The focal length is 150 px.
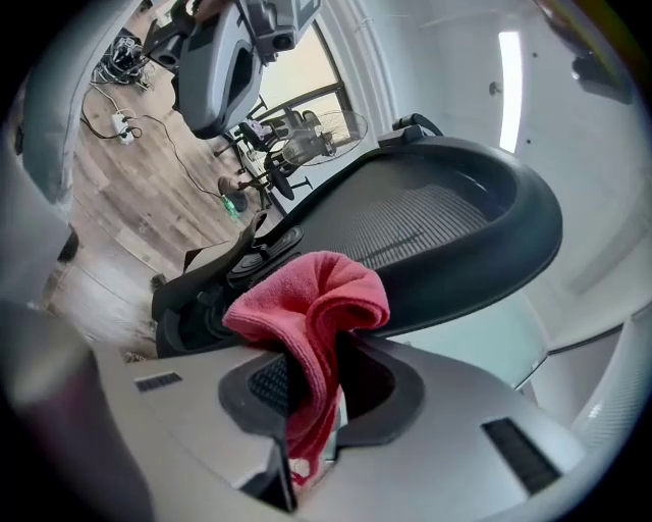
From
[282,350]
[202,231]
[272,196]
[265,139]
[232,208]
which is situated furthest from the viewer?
[272,196]

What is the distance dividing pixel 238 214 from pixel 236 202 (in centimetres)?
13.6

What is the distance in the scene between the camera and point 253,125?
129.3 cm

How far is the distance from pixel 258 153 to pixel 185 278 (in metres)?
2.507

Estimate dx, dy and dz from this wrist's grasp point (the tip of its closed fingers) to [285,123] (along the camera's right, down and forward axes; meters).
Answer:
(-0.519, -1.791, 1.465)

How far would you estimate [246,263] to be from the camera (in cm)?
40.9

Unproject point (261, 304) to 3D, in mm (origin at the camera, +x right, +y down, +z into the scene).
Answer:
(-42, 30, 92)

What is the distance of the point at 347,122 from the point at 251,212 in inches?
81.50

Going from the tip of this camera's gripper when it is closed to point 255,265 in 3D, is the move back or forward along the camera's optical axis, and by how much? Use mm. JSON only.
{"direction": "forward", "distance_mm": 278}

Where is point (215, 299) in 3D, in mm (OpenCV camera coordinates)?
(-210, 78, 247)

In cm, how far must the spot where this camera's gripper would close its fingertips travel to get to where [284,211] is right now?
279.3

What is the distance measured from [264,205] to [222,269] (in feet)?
6.302

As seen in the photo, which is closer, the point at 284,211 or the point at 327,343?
the point at 327,343

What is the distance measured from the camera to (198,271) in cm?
26.5

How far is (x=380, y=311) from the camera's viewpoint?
82 millimetres

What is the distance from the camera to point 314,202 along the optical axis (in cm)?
45.5

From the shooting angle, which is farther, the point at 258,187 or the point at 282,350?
the point at 258,187

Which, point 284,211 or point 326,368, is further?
point 284,211

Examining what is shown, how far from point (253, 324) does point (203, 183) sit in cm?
152.3

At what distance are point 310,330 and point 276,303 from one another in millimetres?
29

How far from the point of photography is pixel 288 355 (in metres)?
0.074

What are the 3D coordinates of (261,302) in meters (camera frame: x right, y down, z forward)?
(-0.042, 0.029, 0.092)

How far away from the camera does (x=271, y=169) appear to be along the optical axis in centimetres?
136.5

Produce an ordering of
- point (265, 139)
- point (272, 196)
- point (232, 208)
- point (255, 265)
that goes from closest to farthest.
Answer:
1. point (255, 265)
2. point (232, 208)
3. point (265, 139)
4. point (272, 196)

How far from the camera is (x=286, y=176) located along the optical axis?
2096 mm

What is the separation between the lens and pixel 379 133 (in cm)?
185.5
